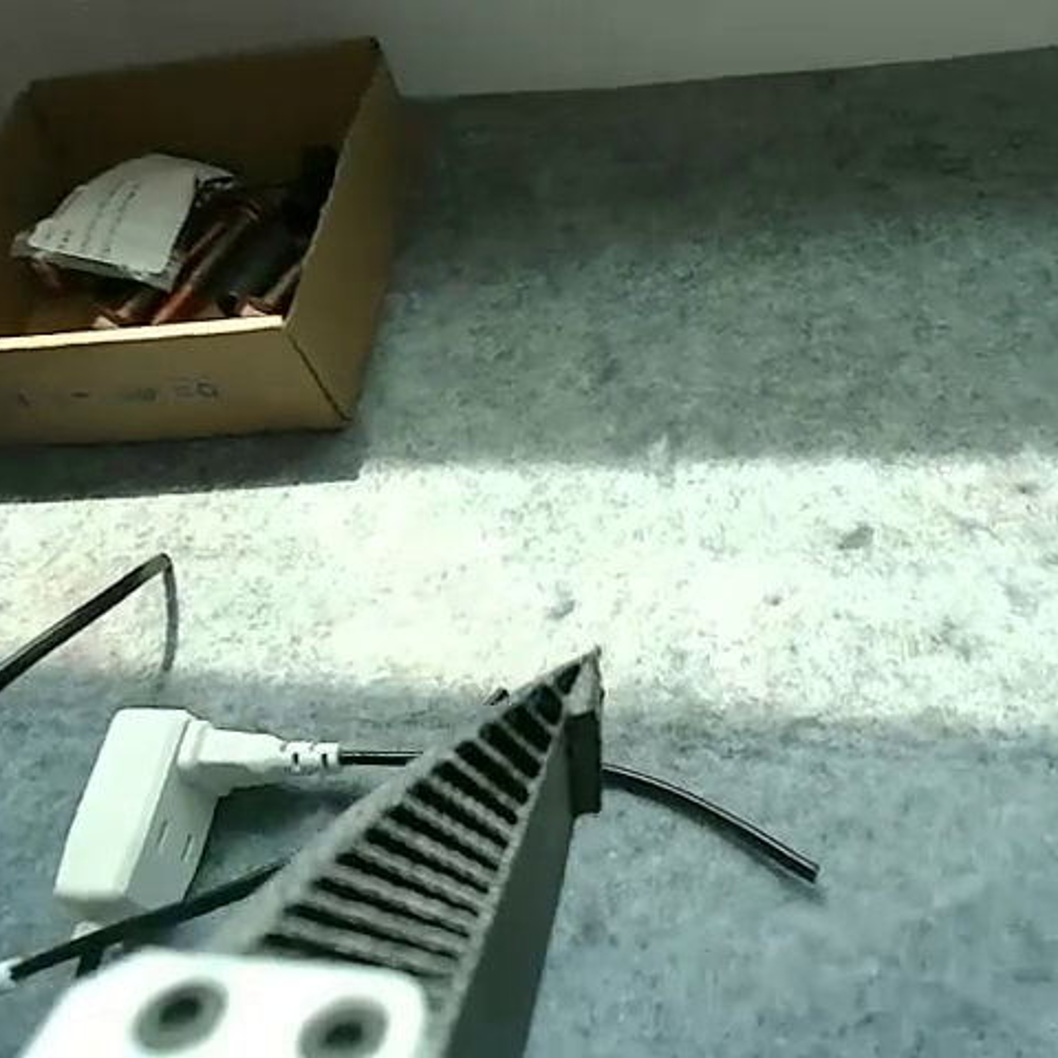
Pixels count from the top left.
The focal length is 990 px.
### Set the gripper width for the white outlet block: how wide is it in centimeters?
3.0 centimeters.

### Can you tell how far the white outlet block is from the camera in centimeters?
24.1 centimeters.

